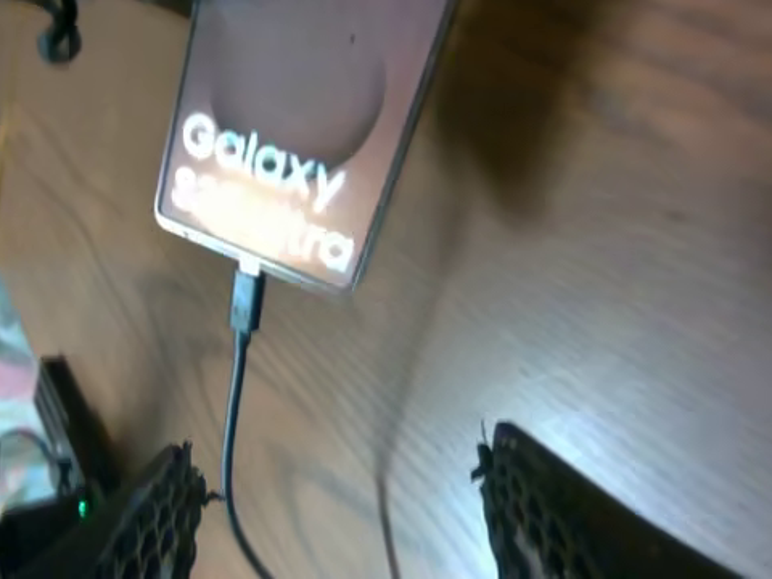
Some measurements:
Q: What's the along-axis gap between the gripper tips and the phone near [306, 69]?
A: 9.4 cm or so.
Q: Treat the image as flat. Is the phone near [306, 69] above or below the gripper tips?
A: In the image, the phone near [306, 69] is above the gripper tips.
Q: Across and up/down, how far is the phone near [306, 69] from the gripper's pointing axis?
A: You'd move 0.5 cm to the left and 6.6 cm up.
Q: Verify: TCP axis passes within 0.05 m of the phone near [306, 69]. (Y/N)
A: N
